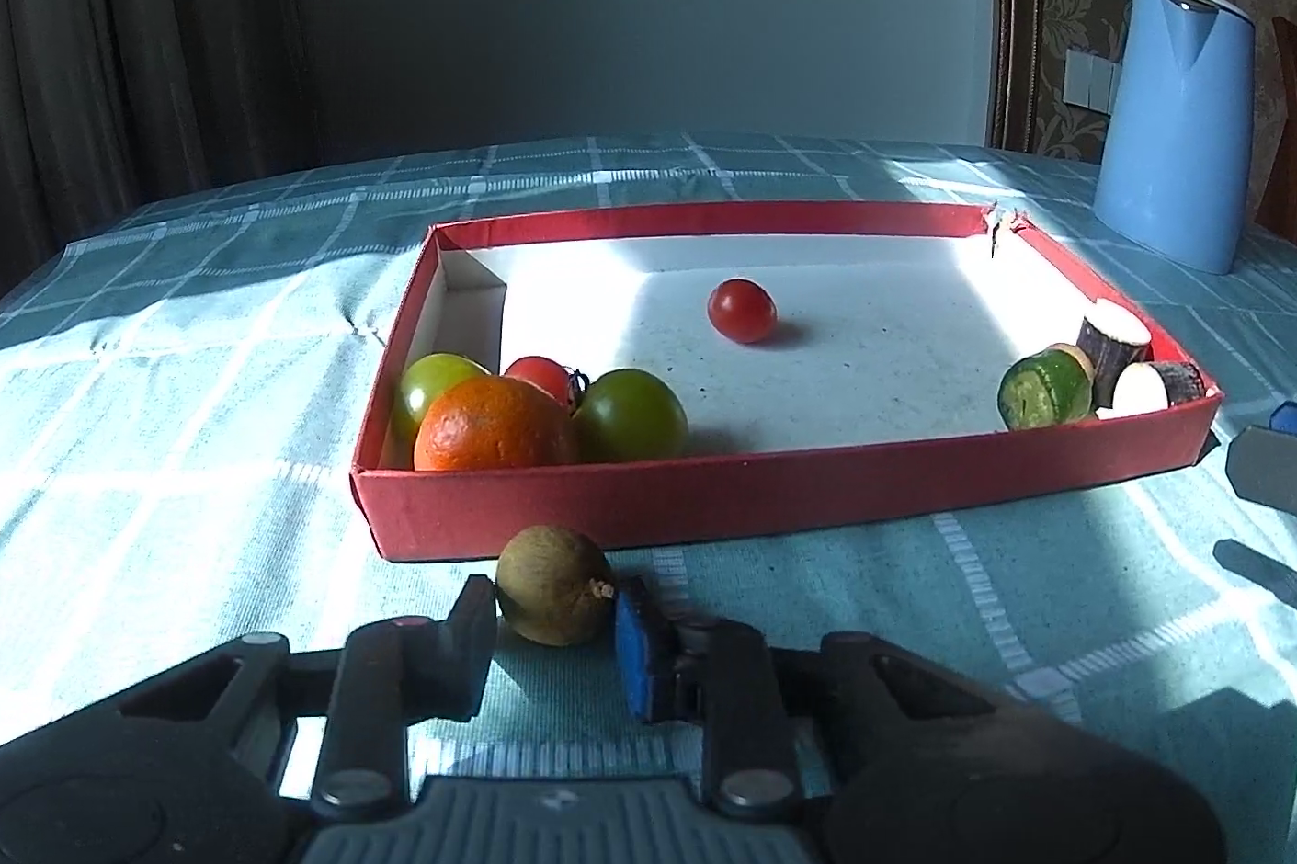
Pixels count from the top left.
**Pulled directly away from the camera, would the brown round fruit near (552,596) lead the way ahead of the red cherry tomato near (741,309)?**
No.

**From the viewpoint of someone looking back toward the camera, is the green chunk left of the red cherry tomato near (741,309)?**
Yes.

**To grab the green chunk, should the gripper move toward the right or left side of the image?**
Right.

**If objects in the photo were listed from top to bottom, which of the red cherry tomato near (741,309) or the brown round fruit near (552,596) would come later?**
The brown round fruit.

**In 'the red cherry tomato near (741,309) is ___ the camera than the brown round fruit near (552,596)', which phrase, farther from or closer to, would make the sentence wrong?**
Closer to.

